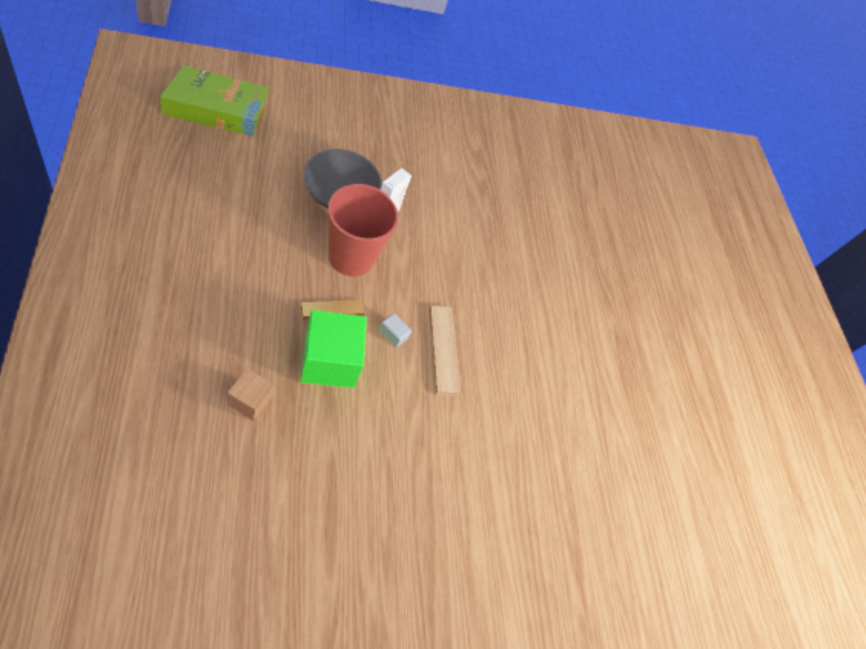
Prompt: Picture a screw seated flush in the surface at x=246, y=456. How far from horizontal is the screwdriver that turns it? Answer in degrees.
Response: 90°

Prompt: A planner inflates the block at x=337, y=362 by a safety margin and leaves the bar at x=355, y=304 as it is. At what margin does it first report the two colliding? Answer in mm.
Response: 20 mm

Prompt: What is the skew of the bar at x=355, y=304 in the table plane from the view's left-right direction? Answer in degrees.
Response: 13°

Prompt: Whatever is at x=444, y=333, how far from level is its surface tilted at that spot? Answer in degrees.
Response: 0°

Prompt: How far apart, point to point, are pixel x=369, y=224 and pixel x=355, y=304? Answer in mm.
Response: 100 mm

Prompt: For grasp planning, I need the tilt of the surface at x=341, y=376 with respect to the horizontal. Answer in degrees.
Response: 90°

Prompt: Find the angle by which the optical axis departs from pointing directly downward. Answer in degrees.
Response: 33°

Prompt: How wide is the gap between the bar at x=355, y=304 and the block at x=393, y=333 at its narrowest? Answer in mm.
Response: 25 mm

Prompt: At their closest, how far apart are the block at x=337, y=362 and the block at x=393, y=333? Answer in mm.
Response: 29 mm

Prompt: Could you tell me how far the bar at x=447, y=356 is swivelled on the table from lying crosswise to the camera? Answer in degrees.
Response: 86°

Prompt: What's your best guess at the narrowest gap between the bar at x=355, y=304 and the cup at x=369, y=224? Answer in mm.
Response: 35 mm

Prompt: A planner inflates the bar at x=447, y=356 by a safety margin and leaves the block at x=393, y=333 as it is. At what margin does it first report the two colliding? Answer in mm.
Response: 28 mm

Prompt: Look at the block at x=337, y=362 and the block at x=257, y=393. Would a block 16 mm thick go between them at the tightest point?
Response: yes

